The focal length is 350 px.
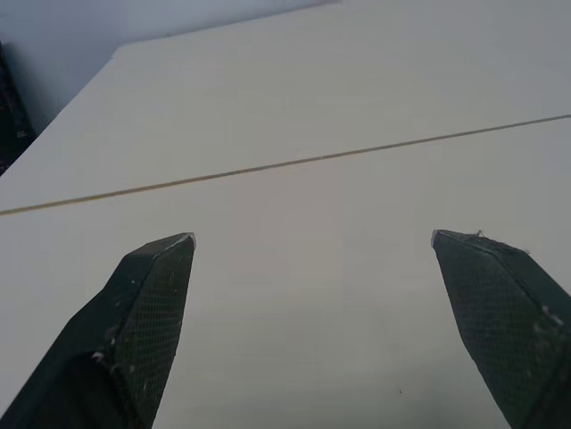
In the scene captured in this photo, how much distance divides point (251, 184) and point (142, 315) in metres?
0.180

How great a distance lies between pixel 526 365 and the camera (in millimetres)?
63

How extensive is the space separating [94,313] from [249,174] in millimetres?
193

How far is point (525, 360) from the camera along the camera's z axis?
0.063 metres

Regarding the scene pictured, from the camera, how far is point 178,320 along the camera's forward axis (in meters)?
0.085

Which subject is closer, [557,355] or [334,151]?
[557,355]

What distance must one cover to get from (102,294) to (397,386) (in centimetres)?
8.3

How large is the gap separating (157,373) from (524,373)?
2.77 inches

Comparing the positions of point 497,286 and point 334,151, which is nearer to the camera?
point 497,286

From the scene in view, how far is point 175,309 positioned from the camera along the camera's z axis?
0.269ft

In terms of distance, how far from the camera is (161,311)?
2.89 inches

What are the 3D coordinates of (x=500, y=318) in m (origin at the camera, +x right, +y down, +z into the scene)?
(0.043, 0.021, 0.070)

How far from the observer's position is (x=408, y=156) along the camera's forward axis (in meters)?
0.236

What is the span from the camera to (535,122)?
24.1cm

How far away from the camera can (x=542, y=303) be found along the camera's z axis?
0.060m

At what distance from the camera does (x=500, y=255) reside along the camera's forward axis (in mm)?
73

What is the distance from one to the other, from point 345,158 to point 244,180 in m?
0.072

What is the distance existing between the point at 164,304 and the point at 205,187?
178 millimetres

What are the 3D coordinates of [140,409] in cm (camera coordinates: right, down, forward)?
(-2.7, 3.6, 6.4)

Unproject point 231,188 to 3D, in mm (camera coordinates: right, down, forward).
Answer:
(-38, -18, 241)
